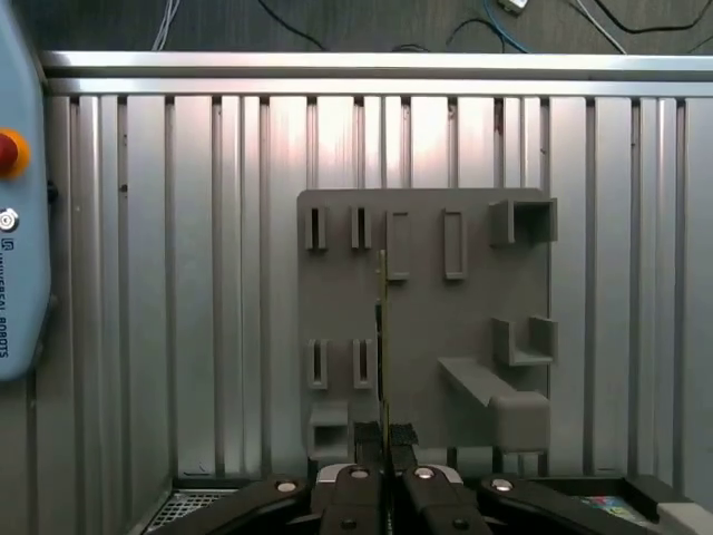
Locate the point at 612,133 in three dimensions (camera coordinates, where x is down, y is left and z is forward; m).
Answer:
(-0.121, -0.222, 0.377)

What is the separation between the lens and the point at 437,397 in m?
0.37

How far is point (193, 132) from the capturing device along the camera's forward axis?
370 millimetres

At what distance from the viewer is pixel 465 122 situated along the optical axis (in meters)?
0.37

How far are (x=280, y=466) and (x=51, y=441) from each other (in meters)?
0.19

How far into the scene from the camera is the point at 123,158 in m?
0.37

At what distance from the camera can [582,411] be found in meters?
0.38

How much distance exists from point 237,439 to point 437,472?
0.30 metres

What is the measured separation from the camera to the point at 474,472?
0.38 meters

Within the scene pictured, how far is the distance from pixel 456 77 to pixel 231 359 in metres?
0.31

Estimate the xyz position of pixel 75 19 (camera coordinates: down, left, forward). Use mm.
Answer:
(-704, 773, 1208)

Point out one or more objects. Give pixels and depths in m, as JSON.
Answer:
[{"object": "teach pendant", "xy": [17, 222], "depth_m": 0.328}, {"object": "grey holder plate", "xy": [468, 301], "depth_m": 0.368}, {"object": "slatted aluminium table", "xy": [222, 279], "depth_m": 0.372}]

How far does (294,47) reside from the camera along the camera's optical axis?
47.07 inches

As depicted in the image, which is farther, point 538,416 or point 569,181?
point 569,181

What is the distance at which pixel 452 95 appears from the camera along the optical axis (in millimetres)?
373

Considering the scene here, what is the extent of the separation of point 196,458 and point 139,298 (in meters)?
0.14

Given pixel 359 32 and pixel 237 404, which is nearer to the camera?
pixel 237 404

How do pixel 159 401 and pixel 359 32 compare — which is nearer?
pixel 159 401
